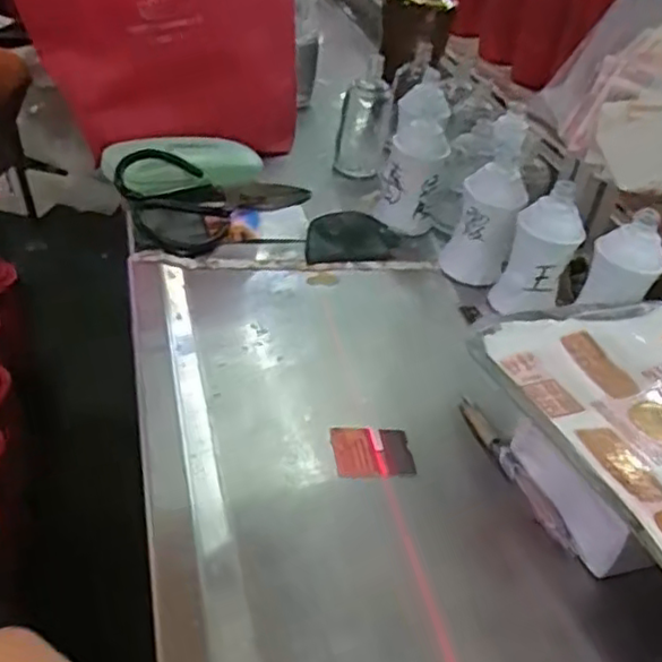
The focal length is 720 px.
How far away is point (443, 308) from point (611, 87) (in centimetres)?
22.1

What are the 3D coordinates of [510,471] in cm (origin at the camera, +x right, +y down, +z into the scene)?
(11.6, 9.1, 46.2)

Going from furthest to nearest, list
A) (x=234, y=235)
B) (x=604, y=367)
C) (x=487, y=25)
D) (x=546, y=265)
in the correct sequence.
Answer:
1. (x=487, y=25)
2. (x=234, y=235)
3. (x=546, y=265)
4. (x=604, y=367)

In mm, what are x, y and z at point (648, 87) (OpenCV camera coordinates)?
(218, -167, 491)

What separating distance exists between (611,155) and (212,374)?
325mm

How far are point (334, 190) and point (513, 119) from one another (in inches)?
7.82

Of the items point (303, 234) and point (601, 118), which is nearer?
point (601, 118)

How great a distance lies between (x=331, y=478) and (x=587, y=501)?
15.3 cm

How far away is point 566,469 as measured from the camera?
0.43m

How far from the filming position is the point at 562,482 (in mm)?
431

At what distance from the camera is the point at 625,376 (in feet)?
1.60

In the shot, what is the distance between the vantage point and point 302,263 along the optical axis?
25.04 inches

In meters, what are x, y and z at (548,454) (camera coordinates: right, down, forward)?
(0.135, 0.077, 0.444)

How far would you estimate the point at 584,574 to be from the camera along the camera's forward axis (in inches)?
16.15

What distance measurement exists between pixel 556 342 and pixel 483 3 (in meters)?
0.88

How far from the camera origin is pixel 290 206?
0.71 meters

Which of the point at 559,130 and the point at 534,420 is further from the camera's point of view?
the point at 559,130

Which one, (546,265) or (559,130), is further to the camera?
(546,265)

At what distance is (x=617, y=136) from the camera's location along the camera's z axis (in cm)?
50.7

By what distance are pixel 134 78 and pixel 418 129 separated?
0.903ft

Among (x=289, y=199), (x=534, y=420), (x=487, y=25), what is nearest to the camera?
(x=534, y=420)

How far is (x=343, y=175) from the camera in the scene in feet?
2.60

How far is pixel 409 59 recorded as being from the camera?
0.81 meters
